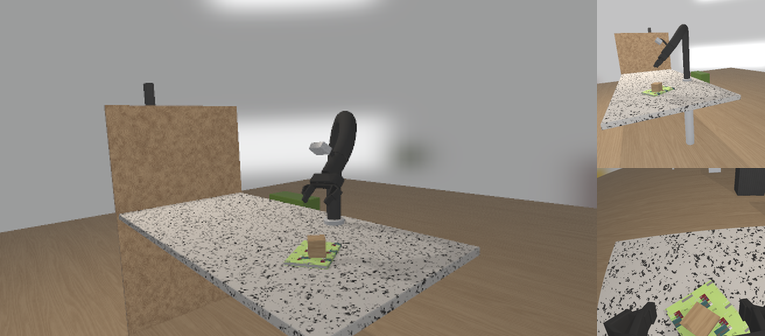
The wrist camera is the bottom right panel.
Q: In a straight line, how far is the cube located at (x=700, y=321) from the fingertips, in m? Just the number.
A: 0.112
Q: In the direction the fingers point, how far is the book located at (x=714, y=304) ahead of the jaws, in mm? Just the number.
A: 151
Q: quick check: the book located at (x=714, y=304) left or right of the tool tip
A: right
